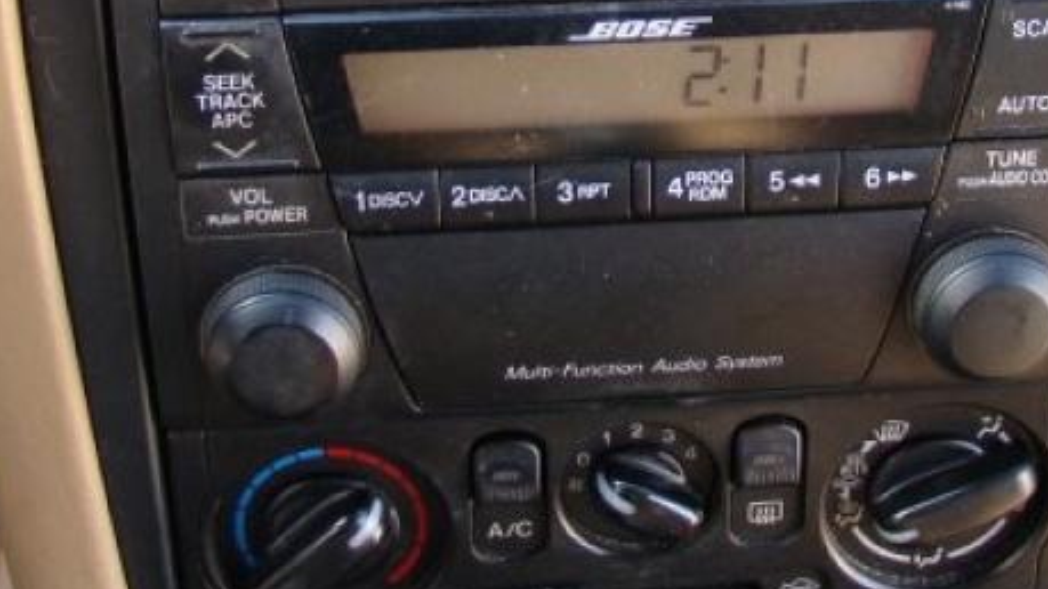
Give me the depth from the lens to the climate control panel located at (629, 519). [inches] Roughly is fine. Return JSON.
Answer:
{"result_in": 25}
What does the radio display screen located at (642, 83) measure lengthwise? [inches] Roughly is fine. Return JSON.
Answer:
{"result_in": 4}
